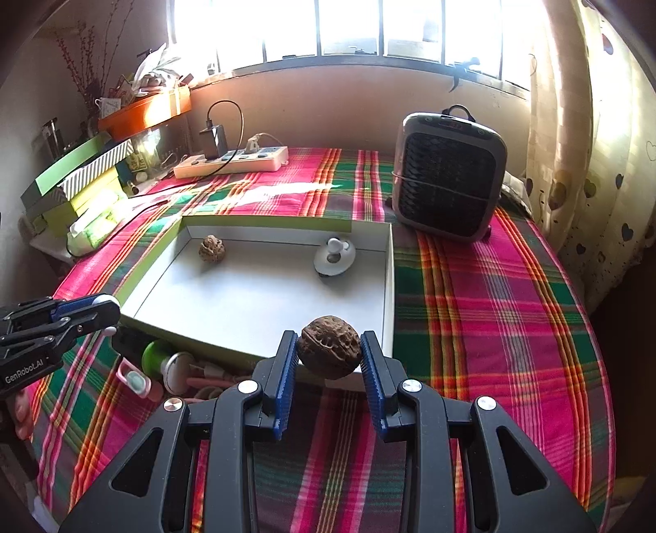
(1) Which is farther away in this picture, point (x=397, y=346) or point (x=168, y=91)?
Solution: point (x=168, y=91)
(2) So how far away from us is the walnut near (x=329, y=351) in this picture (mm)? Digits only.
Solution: 102
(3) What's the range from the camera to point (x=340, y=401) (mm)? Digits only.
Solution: 152
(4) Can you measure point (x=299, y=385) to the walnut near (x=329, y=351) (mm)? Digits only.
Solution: 76
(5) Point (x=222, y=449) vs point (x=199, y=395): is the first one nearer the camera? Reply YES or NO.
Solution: YES
